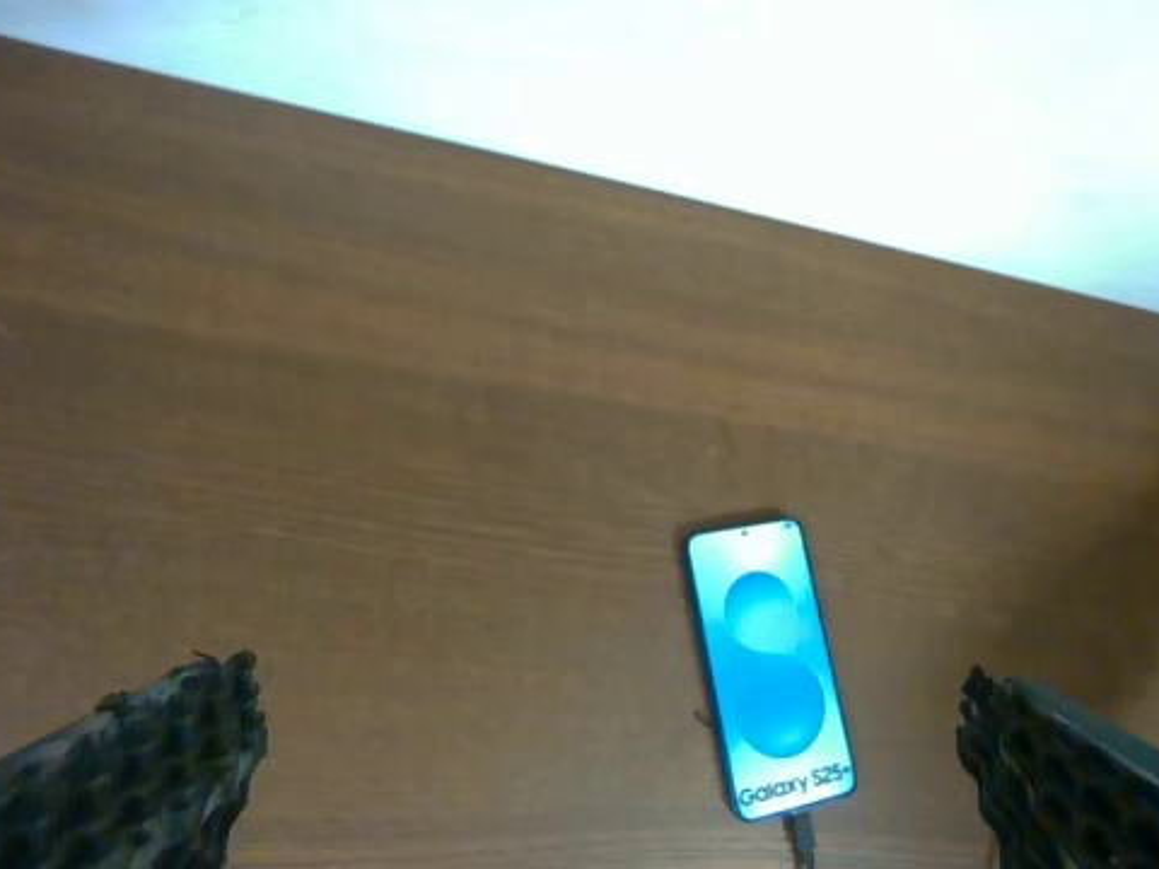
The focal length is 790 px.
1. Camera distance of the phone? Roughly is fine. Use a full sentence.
The camera is separated from the phone by 0.44 m.
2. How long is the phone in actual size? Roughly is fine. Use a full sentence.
At its longest, the phone measures roughly 0.16 m.
